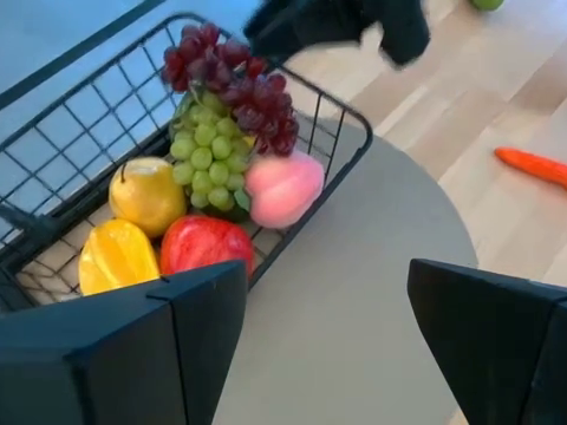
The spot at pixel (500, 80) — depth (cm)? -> Somewhere near 47.7 centimeters.
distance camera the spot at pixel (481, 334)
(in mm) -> It's 80 millimeters away.
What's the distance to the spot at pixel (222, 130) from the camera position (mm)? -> It's roughly 328 millimeters from the lens.
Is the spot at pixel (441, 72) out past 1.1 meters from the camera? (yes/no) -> no
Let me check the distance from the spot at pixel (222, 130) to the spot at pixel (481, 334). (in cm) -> My estimate is 28.2 centimeters.
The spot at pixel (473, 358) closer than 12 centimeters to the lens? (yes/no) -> yes
